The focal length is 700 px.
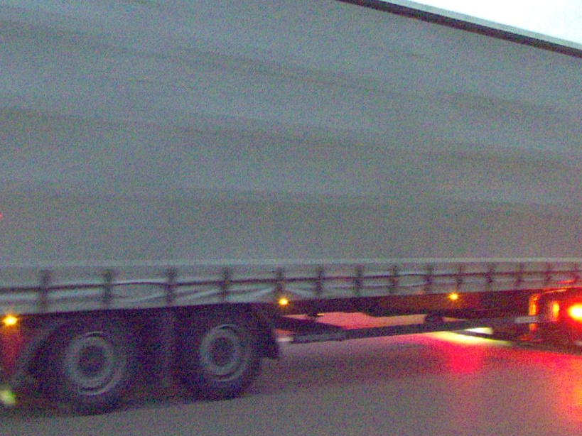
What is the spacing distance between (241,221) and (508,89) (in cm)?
411

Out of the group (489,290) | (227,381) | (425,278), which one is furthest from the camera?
(489,290)

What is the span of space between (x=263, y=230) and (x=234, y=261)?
452mm

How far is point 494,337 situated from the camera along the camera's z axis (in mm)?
9995

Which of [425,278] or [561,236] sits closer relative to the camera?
[425,278]

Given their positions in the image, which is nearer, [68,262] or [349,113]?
[68,262]

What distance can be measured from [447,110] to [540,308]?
9.51ft

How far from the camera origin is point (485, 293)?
875 cm

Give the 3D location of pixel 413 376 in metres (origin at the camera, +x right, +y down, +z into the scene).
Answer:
(1.38, 1.75, 8.23)

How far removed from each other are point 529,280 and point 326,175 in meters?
3.44

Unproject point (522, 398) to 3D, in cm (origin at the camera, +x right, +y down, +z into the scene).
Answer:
(228, 173, 730)

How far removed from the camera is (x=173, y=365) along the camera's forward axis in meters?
8.38

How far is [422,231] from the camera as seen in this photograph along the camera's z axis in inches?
317

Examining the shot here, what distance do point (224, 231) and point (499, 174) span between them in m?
3.97

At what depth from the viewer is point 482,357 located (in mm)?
9727

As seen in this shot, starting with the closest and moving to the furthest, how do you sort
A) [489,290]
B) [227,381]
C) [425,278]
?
[227,381]
[425,278]
[489,290]

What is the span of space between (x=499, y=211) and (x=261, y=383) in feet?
11.7

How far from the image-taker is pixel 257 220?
6.66m

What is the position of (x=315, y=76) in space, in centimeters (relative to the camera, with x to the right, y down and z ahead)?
(23, -133, 703)

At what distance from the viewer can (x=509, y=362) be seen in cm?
945

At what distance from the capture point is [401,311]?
28.4 ft

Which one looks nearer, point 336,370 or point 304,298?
point 304,298

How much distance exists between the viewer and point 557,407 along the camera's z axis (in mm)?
7013
